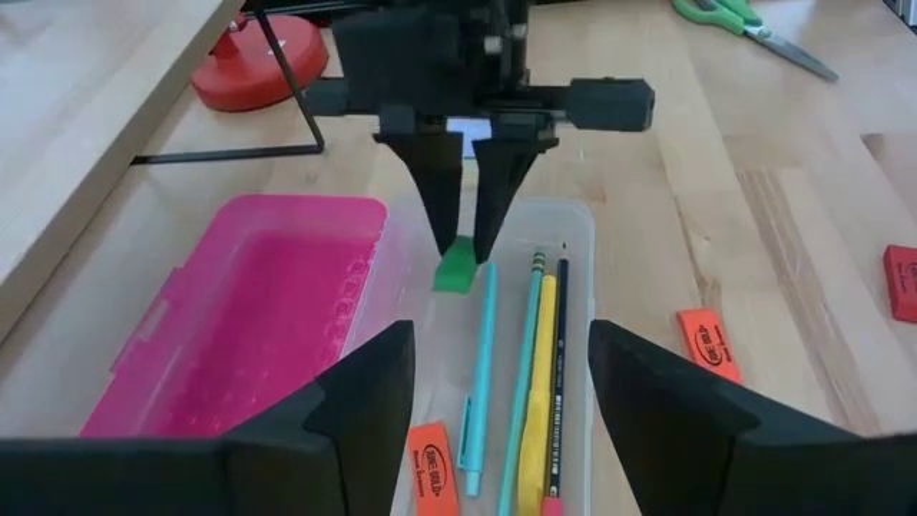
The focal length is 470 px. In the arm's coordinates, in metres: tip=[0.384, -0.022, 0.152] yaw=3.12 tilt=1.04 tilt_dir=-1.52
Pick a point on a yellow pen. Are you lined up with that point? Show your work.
Yellow pen: pixel (533, 453)
Spot straight below the gripper: (521, 490)
Gap right in the image ≈ 0.008 m
Gap up in the image ≈ 0.016 m
Image right, in the arm's axes = (cos(yaw), sin(yaw)) = (cos(3.12), sin(3.12)) = (-1.000, 0.022)
Image up, in the arm's axes = (-sin(yaw), cos(yaw)) = (-0.022, -1.000)
Move = gap right * image right + gap up * image up = 0.008 * (-1.000, 0.022) + 0.016 * (-0.022, -1.000) = (-0.008, -0.016) m
New position = tip + move = (0.384, -0.022) + (-0.008, -0.016) = (0.376, -0.038) m
Distance to move = sqrt((-0.008)^2 + (-0.016)^2) = 0.018 m
Lined up (within 0.02 m)? 0.018 < 0.02, so yes
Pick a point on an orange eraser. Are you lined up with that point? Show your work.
Orange eraser: pixel (427, 442)
Spot straight below the gripper: (521, 490)
Gap right in the image ≈ -0.046 m
Gap up in the image ≈ 0.024 m
Image right, in the arm's axes = (cos(yaw), sin(yaw)) = (cos(3.12), sin(3.12)) = (-1.000, 0.022)
Image up, in the arm's axes = (-sin(yaw), cos(yaw)) = (-0.022, -1.000)
Move = gap right * image right + gap up * image up = -0.046 * (-1.000, 0.022) + 0.024 * (-0.022, -1.000) = (0.045, -0.025) m
New position = tip + move = (0.384, -0.022) + (0.045, -0.025) = (0.429, -0.047) m
Distance to move = sqrt(0.045^2 + (-0.025)^2) = 0.051 m
Lined up (within 0.02 m)? 0.051 >= 0.02, so no
